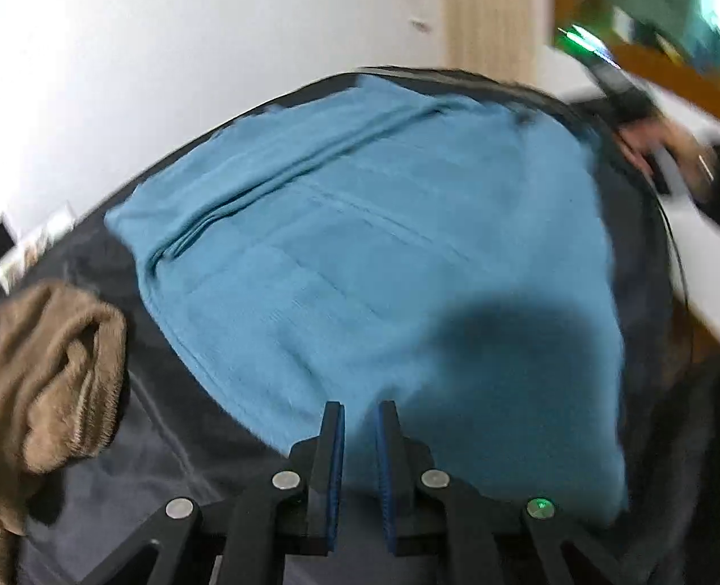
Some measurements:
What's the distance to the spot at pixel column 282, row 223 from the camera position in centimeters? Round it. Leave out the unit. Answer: 29
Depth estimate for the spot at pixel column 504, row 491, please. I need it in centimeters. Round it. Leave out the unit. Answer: 13
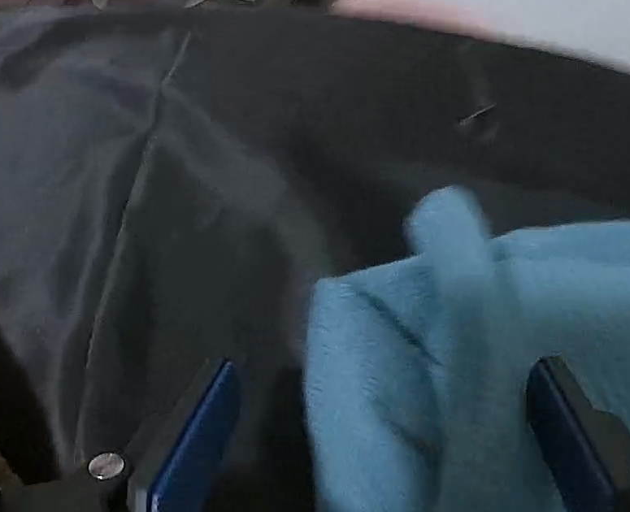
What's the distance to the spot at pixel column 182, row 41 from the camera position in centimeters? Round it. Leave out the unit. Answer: 21
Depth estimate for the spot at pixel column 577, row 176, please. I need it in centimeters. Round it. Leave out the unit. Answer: 19
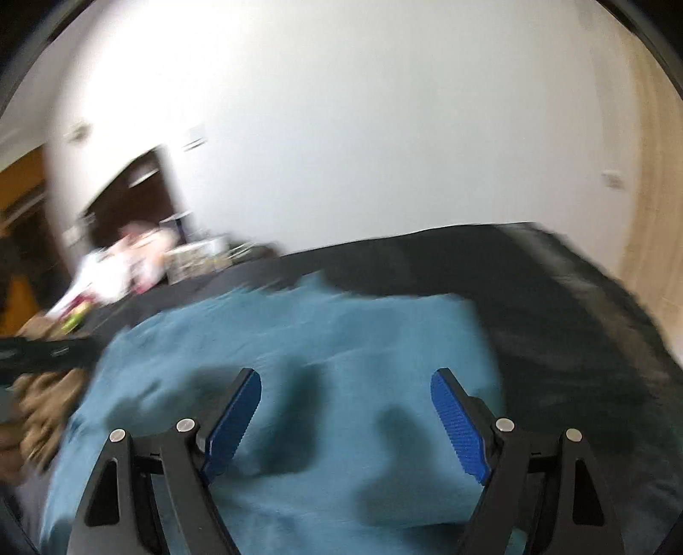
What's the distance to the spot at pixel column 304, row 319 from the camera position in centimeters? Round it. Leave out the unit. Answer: 27
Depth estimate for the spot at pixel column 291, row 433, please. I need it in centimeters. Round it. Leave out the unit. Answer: 16
